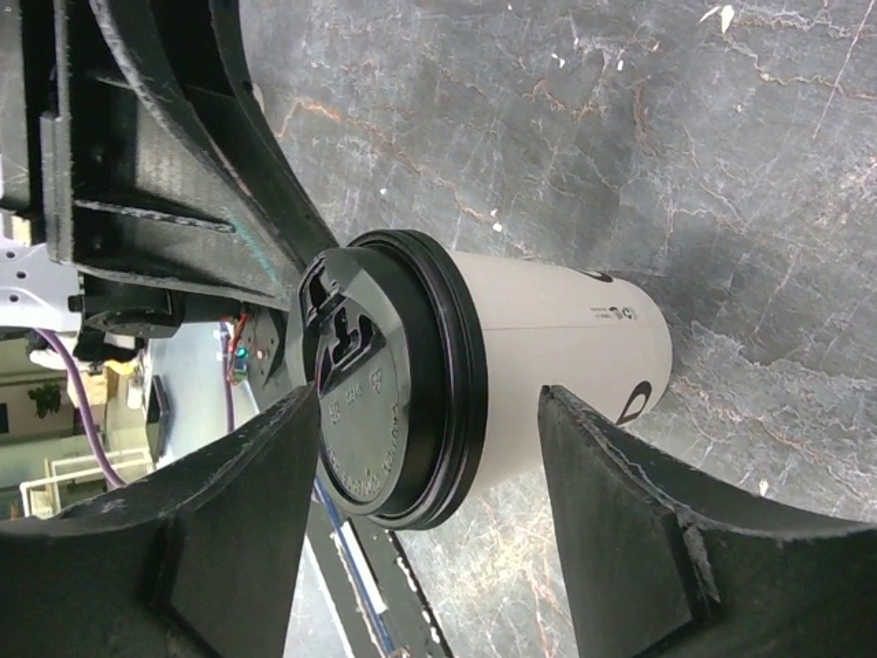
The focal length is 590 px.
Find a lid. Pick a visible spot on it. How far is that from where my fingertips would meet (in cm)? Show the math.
Where the fingertips would meet: pixel (427, 397), depth ≈ 15.0 cm
Lid: pixel (387, 348), depth ≈ 15.3 cm
Ahead = object depth − fingertip depth = 15.3 − 15.0 = 0.3 cm
Right of the fingertips ≈ -1.1 cm
Down from the fingertips ≈ -1.2 cm
Straight-line distance = √(ahead² + right² + down²) = √(0.3² + (-1.1)² + (-1.2)²) = 1.7 cm
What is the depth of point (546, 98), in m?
0.264
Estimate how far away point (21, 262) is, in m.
0.441
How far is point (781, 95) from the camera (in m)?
0.186
